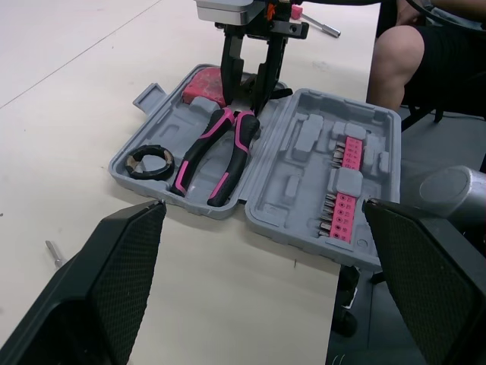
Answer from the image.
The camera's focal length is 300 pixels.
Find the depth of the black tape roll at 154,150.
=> 28.0 centimetres
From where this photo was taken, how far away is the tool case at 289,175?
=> 27.4 centimetres
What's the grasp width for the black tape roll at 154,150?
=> 4.4 centimetres
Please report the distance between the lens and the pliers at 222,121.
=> 28.4 centimetres
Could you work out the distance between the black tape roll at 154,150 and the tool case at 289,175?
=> 12.8 centimetres
